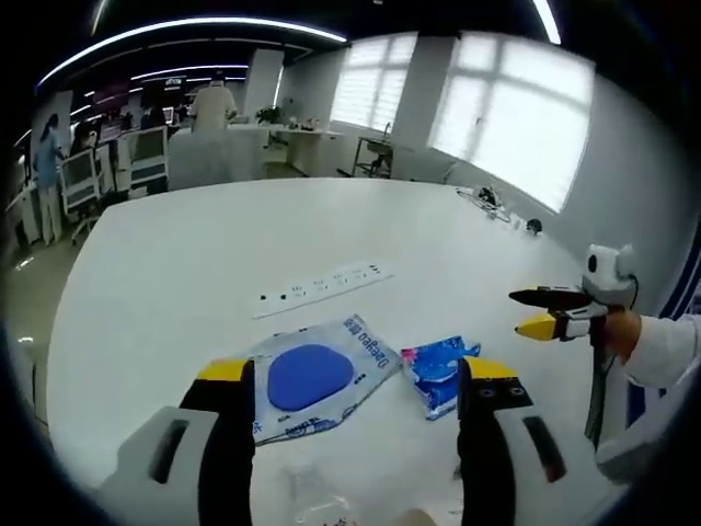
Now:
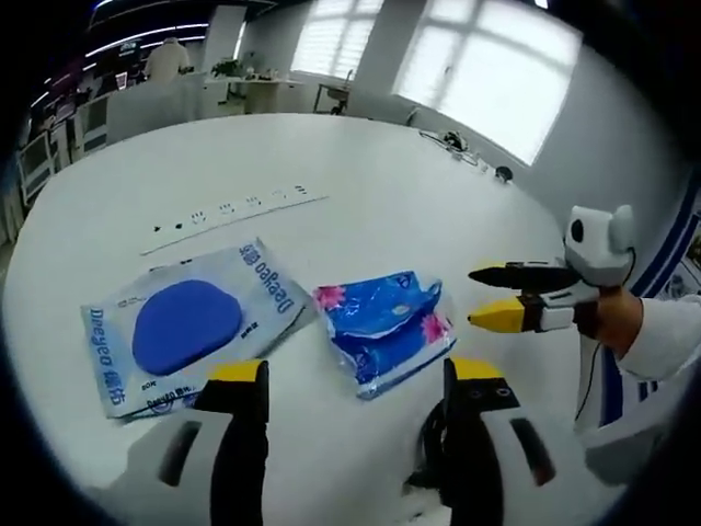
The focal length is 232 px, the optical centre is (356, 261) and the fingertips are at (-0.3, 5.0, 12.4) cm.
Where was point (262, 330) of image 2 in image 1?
[368, 379]
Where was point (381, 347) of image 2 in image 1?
[442, 388]
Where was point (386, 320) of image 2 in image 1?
[443, 370]
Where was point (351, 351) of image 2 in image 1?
[425, 391]
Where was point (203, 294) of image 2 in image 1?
[321, 354]
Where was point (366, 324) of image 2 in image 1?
[433, 373]
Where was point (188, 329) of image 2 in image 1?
[315, 379]
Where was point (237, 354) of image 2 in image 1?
[352, 395]
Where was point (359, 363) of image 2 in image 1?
[428, 398]
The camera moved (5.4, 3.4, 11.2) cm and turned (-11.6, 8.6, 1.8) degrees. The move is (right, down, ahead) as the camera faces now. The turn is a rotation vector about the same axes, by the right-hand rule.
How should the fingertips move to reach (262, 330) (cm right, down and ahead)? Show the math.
Same point in image 1: (368, 379)
Lens distortion: too large to triangulate
Depth ≈ 17.0 cm
Right of the camera ≈ -7.6 cm
Down from the camera ≈ 5.6 cm
From the fingertips = (right, down, depth) - fingertips = (-7.6, 5.6, 17.0) - (-0.3, 5.0, 12.4) = (-7.3, 0.6, 4.6) cm
Between the fingers? no
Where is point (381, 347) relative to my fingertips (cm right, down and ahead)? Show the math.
Same point in image 1: (442, 388)
Lens distortion: too large to triangulate
Depth ≈ 19.1 cm
Right of the camera ≈ 2.2 cm
Down from the camera ≈ 7.6 cm
From the fingertips = (right, down, depth) - fingertips = (2.2, 7.6, 19.1) - (-0.3, 5.0, 12.4) = (2.5, 2.6, 6.7) cm
Between the fingers? no
